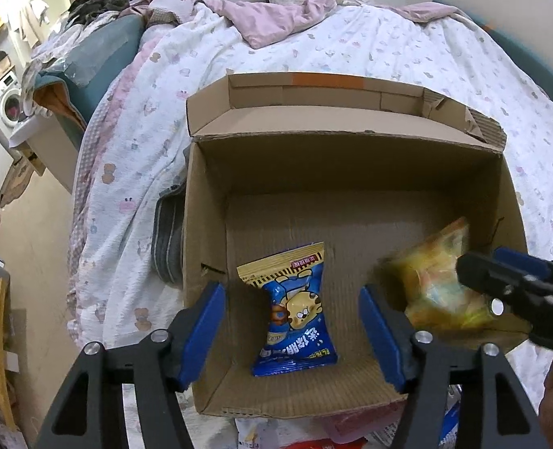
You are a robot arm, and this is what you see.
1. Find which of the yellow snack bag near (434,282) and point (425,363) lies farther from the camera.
The yellow snack bag near (434,282)
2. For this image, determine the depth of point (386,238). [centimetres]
Roughly 24.1 centimetres
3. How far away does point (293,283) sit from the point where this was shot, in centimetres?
Roughly 19.2 centimetres
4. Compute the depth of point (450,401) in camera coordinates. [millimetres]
Roughly 135 millimetres
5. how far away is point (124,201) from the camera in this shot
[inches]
Roughly 10.9 inches
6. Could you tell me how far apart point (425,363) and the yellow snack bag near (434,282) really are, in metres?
Roughly 0.133 metres
